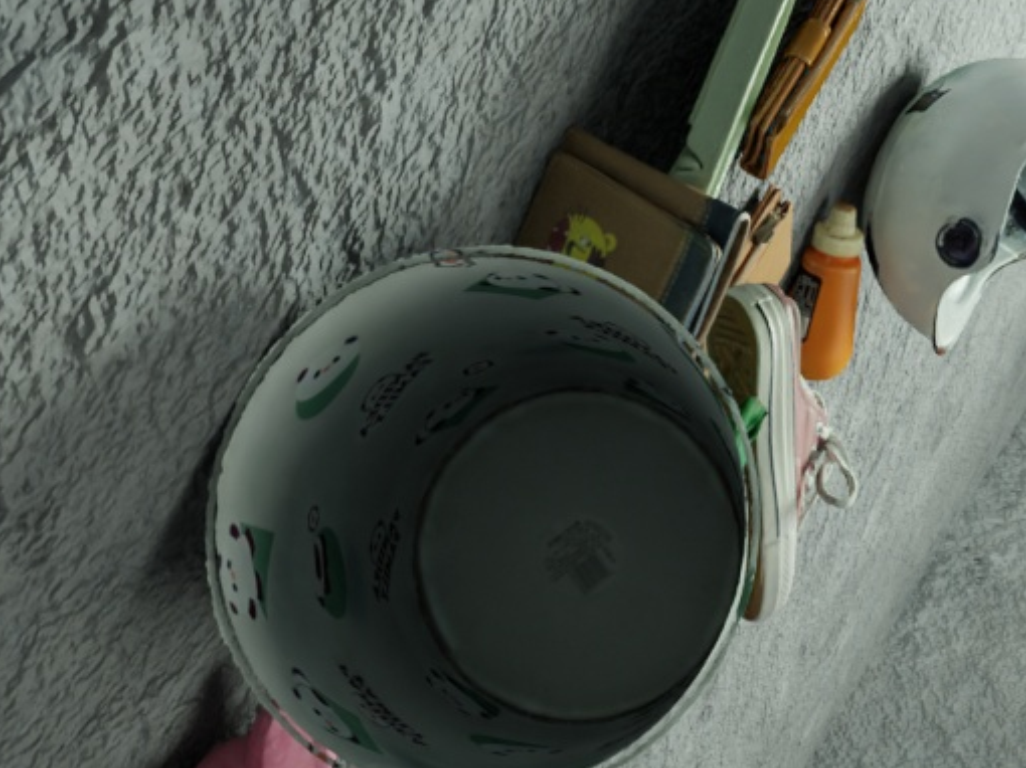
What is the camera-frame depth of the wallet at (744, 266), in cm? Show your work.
Edge pixels: (773, 185), (713, 359)
True span across the view ≈ 13.1 cm
Apparent span = √((773 − 713)² + (359 − 185)²) = 184 px
Focal length ≈ 1850 px
Distance = focal length × true span / apparent span = 1850 × 13.1 / 184 = 131.7 cm
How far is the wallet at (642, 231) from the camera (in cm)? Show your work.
Edge pixels: (538, 182), (721, 274)
True span across the view ≈ 10.3 cm
Apparent span = √((721 − 538)² + (274 − 182)²) = 205 px
Distance = focal length × true span / apparent span = 1850 × 10.3 / 205 = 93.0 cm
